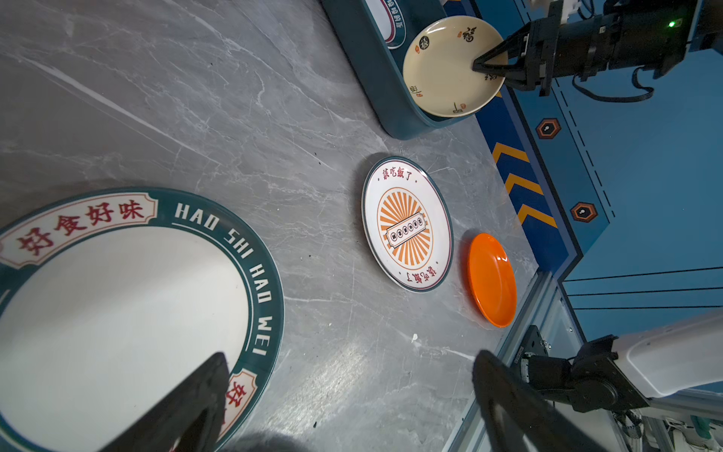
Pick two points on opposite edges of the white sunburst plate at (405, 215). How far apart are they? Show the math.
Physical span ~ 17.9 cm
Edges: (387, 157), (426, 290)
Span in pixels = sqrt((426 - 387)**2 + (290 - 157)**2) = 139 px
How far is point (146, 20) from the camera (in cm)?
22.9
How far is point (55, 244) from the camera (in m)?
0.155
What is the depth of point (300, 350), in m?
0.237
